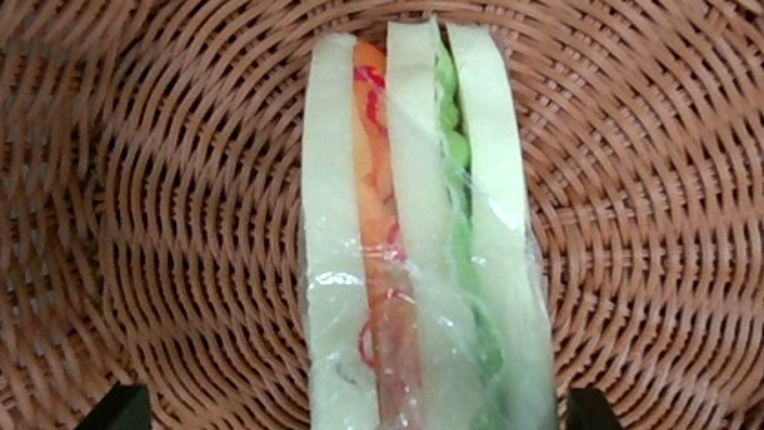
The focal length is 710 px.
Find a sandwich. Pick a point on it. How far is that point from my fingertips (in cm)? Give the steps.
Where the fingertips would meet: pixel (363, 399), depth ~ 16.3 cm
Sandwich: pixel (415, 330), depth ~ 14.2 cm
Forward = object depth - fingertip depth = 14.2 - 16.3 = -2.1 cm
Right of the fingertips ~ 1.2 cm
Down from the fingertips ~ -2.1 cm
Straight-line distance = sqrt(forward**2 + right**2 + down**2) = sqrt((-2.1)**2 + 1.2**2 + (-2.1)**2) = 3.2 cm
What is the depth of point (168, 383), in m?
0.231
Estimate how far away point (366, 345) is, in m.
0.142
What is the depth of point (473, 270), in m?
0.147
